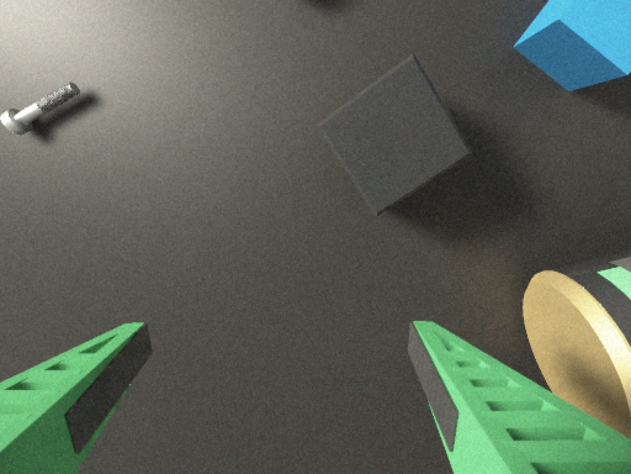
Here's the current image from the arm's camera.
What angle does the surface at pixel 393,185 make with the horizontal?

about 0°

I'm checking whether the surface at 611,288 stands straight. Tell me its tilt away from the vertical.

about 19°

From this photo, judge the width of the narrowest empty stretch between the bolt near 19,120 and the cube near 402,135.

about 0.117m

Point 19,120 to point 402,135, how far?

about 0.180m

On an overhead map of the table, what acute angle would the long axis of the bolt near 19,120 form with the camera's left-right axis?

about 25°

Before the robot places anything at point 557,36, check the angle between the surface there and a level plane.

about 90°

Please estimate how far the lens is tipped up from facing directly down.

about 14°

